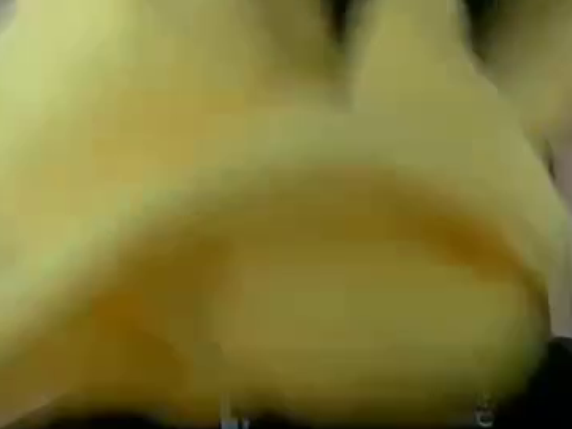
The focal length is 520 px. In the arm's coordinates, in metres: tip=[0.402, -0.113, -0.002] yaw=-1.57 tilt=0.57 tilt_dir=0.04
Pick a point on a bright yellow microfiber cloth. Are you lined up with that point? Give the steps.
Bright yellow microfiber cloth: pixel (343, 303)
Spot straight below the gripper: (371, 366)
Offset right in the picture ≈ -0.007 m
Offset up in the picture ≈ 0.008 m
Picture right, in the arm's axes = (cos(yaw), sin(yaw)) = (cos(-1.57), sin(-1.57)) = (0.001, -1.000)
Picture up, in the arm's axes = (-sin(yaw), cos(yaw)) = (1.000, 0.001)
Move = offset right × picture right + offset up × picture up = -0.007 × (0.001, -1.000) + 0.008 × (1.000, 0.001) = (0.008, 0.007) m
Goal = tip + move = (0.402, -0.113) + (0.008, 0.007) = (0.410, -0.106) m
Length of the move = √(0.008² + 0.007²) = 0.011 m
Lined up (within 0.02 m)? 0.011 < 0.02, so yes
